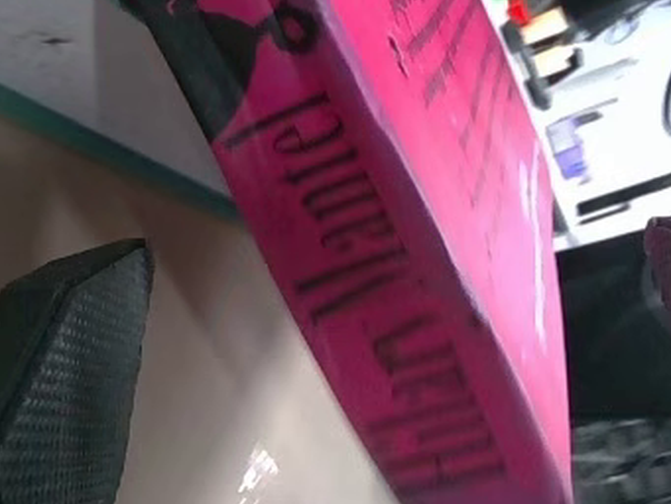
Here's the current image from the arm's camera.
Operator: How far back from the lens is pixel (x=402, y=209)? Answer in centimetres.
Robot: 9.4 centimetres, roughly.
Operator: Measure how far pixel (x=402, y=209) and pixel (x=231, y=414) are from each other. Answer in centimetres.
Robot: Around 8.4 centimetres, point to point.
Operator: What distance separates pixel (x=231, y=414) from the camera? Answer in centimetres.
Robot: 16.3 centimetres, roughly.
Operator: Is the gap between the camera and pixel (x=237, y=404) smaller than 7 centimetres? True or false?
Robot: False
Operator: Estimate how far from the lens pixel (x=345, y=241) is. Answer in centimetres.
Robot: It's 9.7 centimetres away.
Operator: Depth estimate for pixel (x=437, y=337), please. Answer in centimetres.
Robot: 10.2 centimetres or so.
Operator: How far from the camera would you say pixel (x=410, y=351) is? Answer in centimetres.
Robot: Its depth is about 10.3 centimetres.
